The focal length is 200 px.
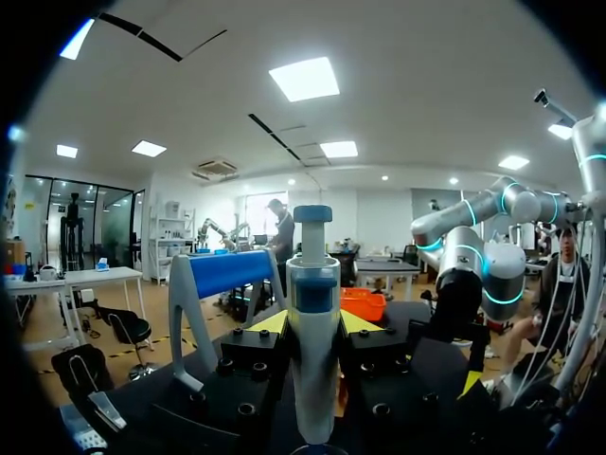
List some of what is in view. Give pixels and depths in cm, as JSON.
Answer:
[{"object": "pipette", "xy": [312, 313], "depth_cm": 9.2}]

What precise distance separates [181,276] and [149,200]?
16.072ft

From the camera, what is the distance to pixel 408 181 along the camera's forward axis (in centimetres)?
458.6

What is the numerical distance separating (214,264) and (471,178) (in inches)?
213.71

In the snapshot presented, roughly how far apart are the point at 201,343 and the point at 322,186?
17.990ft

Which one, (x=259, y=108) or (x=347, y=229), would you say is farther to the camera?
(x=347, y=229)

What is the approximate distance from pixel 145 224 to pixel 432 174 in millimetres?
6745

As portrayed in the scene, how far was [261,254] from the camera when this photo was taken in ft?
1.60

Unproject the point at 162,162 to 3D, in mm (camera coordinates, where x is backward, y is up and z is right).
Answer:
(-3178, 1593, -3199)

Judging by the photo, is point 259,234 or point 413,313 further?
point 259,234

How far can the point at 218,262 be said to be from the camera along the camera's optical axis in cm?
33.2

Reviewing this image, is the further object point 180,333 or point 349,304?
point 349,304

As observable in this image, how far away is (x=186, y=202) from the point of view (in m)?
4.47

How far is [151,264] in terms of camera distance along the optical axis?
11.425 feet

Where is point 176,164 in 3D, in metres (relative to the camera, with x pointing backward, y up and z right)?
(-3.422, 1.581, -2.950)

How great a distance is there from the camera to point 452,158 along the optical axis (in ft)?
9.99

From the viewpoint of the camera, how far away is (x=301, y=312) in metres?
0.09

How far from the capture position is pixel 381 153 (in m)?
3.35
